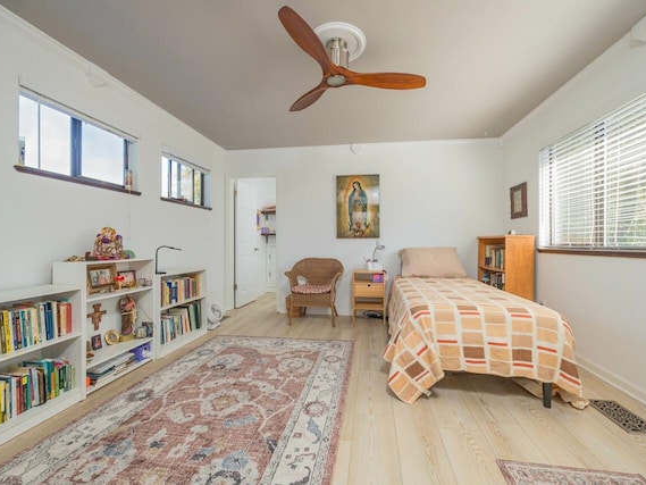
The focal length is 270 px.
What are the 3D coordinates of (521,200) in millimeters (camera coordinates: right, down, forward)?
(2367, -500, 3170)

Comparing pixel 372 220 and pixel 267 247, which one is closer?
pixel 372 220

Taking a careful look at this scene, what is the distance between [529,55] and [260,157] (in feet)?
10.9

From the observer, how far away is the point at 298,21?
140cm

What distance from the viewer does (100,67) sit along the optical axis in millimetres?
2248

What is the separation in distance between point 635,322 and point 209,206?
4484 millimetres

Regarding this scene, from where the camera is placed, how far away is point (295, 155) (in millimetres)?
4103

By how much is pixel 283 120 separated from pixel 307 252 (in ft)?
5.96

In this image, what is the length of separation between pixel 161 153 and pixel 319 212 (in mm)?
2063

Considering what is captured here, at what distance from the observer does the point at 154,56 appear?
6.83 feet

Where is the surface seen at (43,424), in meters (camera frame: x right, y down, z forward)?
(-1.64, 1.07, 1.65)

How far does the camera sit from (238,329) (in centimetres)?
334

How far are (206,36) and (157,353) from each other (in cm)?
260

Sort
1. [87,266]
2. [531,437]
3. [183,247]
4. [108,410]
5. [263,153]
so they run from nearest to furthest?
[531,437] < [108,410] < [87,266] < [183,247] < [263,153]

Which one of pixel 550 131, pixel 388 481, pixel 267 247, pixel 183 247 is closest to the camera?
pixel 388 481

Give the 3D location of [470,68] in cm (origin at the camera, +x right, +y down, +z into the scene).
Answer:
(119, -140, 216)

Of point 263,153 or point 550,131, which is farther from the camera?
point 263,153

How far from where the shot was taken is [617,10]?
1595 millimetres

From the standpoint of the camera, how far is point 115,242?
2.25 m

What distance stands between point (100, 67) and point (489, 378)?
396 centimetres

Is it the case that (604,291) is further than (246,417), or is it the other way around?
(604,291)

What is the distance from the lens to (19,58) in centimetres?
182

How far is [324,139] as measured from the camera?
3.75 m
